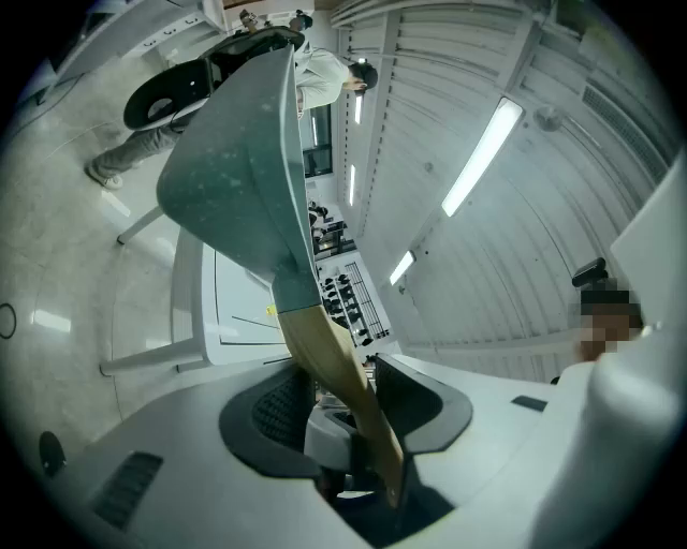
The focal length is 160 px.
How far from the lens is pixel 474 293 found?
6.430 ft

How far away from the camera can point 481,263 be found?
1.741 metres

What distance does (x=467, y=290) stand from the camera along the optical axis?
2102mm

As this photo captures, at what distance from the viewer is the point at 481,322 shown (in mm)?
1896

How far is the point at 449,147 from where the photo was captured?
5.274 feet

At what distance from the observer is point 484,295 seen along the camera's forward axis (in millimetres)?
1776

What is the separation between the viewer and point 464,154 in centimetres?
144.3

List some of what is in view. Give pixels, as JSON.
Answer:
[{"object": "pan", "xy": [242, 160]}, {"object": "handle", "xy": [338, 375]}]

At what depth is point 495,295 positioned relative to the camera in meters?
1.595
